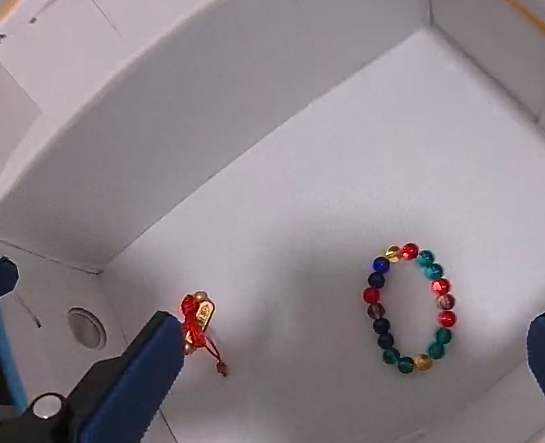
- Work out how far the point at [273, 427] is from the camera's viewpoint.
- approximately 241 mm
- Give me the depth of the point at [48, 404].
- approximately 75 mm
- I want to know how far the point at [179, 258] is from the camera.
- approximately 297 mm
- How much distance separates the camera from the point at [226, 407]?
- approximately 255 mm
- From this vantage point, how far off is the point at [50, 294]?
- approximately 256 mm
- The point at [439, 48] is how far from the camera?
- approximately 270 mm
